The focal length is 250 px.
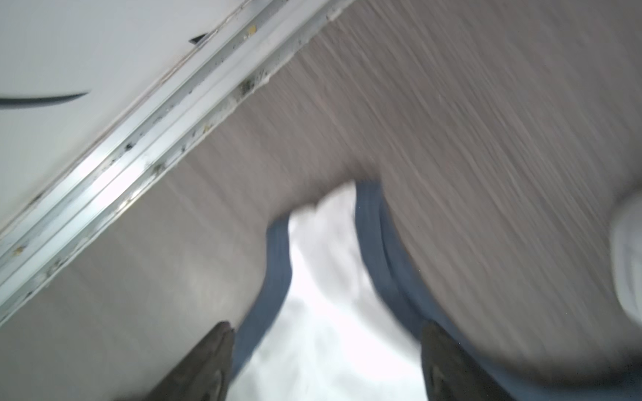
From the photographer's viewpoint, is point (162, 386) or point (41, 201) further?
point (41, 201)

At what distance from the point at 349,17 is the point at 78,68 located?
0.539 ft

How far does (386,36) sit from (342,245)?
0.124m

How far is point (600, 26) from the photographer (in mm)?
151

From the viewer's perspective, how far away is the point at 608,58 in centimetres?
15.3

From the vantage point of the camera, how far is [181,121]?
17.6cm

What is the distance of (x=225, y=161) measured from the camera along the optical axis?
0.160 m

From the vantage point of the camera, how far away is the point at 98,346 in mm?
171

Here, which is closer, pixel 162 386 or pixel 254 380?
pixel 162 386

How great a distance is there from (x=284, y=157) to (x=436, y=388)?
12.9cm

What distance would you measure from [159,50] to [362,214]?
17.5 centimetres

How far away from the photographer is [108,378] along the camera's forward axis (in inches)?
6.83

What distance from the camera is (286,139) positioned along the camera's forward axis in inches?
6.21

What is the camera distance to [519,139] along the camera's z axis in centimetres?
15.7

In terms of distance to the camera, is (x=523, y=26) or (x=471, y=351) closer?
(x=523, y=26)

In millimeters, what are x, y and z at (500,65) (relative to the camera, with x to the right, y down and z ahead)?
(111, -78, 152)

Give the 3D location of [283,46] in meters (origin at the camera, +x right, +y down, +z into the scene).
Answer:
(-0.025, -0.097, 0.165)
